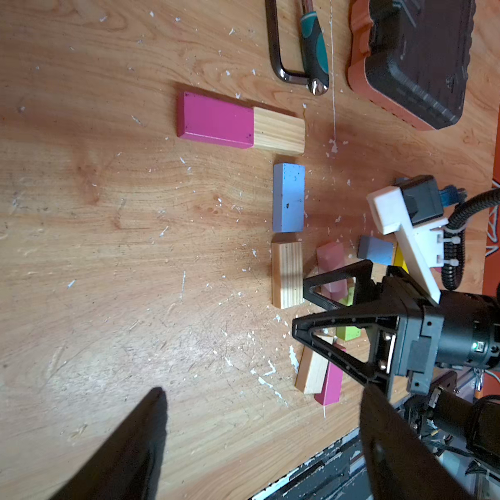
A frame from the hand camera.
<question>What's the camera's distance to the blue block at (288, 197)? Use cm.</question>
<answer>approximately 26.2 centimeters</answer>
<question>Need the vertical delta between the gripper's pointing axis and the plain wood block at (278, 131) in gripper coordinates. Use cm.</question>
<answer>5.7 centimeters up</answer>
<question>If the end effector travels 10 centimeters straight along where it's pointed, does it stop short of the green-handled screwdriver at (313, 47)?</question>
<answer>yes</answer>
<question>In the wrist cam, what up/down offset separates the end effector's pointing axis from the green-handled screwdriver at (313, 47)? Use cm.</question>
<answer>12.2 centimeters up</answer>
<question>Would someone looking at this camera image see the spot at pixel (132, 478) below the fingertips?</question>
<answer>yes</answer>
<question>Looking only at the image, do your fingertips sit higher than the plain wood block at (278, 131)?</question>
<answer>no</answer>
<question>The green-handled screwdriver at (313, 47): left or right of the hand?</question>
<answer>right</answer>
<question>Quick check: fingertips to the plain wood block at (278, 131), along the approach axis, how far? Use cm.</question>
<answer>approximately 20.2 centimeters</answer>
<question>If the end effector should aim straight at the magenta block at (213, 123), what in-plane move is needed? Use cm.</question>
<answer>3.7 centimeters to the left, 6.7 centimeters up</answer>
